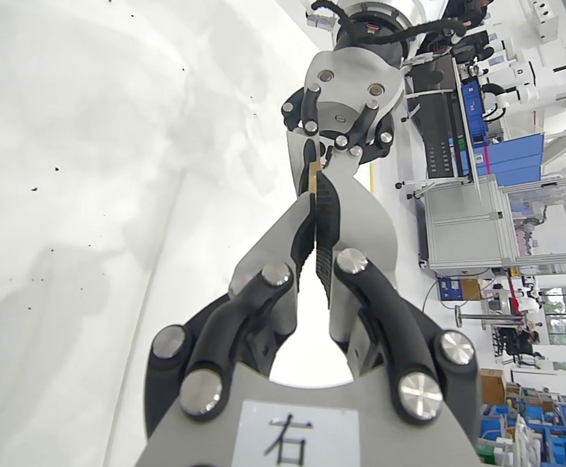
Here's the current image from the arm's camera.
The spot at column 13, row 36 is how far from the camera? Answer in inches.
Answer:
About 7.6 in
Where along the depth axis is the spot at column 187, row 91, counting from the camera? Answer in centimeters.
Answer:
About 30.1 cm
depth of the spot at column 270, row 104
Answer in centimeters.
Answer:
About 39.8 cm
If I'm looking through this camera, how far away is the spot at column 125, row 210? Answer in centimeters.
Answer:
About 25.0 cm
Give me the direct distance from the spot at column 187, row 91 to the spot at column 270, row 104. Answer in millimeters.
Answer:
About 134 mm
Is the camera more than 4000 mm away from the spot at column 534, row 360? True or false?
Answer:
True
